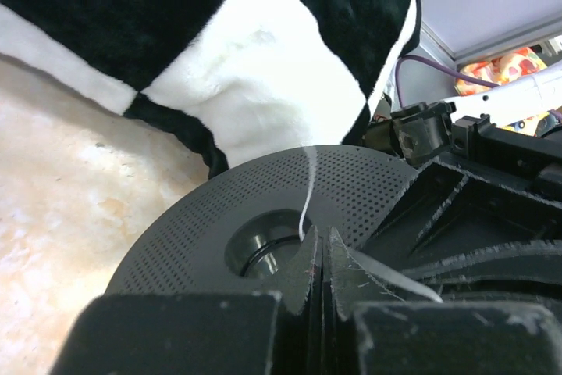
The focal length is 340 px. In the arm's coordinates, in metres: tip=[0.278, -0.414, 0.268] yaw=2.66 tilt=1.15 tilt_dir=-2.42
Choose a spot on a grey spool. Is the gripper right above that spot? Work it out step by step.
Grey spool: pixel (178, 258)
Going straight down, the gripper lands at: (307, 231)
Offset right in the image ≈ -0.039 m
Offset up in the image ≈ -0.014 m
Image right, in the arm's axes = (cos(yaw), sin(yaw)) = (cos(2.66), sin(2.66)) = (-0.886, 0.463)
Image up, in the arm's axes = (-sin(yaw), cos(yaw)) = (-0.463, -0.886)
Move = offset right × image right + offset up × image up = -0.039 × (-0.886, 0.463) + (-0.014) × (-0.463, -0.886) = (0.041, -0.006) m
New position = tip + move = (0.278, -0.414) + (0.041, -0.006) = (0.319, -0.420) m
Distance to move = √(0.041² + (-0.006)²) = 0.041 m
Lined up (within 0.02 m)? 0.041 ≥ 0.02, so no
